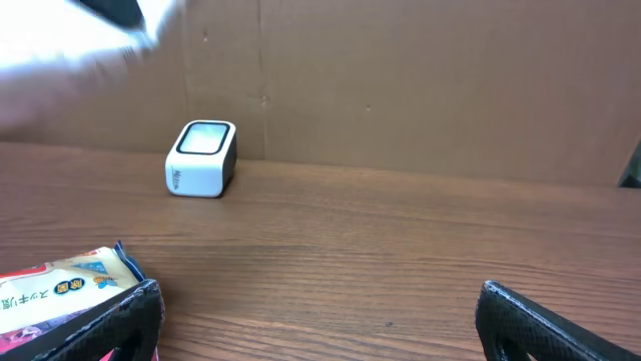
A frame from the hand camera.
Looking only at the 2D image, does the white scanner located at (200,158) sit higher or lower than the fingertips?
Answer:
In the 2D image, the white scanner located at (200,158) appears higher than the fingertips.
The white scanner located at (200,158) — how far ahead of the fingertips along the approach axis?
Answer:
Something like 38.6 centimeters.
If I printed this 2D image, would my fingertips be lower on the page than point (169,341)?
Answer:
No.
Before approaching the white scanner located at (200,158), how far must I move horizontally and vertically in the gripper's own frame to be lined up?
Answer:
You'd move 17.9 centimeters left and 10.4 centimeters down.
